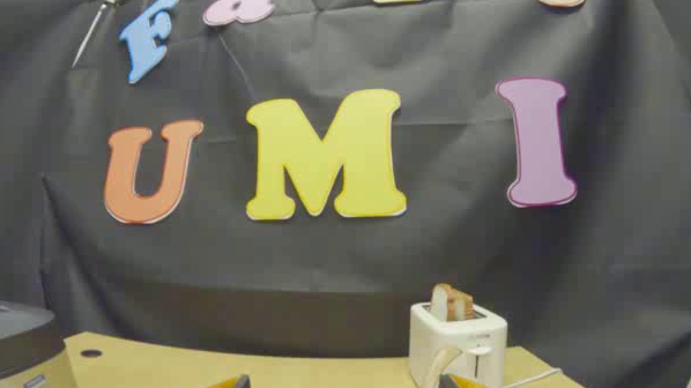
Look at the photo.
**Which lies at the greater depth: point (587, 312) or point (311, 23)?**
point (311, 23)

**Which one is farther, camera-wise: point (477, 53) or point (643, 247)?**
point (477, 53)

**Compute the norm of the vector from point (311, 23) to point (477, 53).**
42.1 cm

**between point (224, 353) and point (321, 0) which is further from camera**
point (321, 0)

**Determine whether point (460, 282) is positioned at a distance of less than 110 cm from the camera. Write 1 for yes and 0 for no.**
1

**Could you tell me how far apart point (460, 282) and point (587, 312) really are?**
28.9 cm

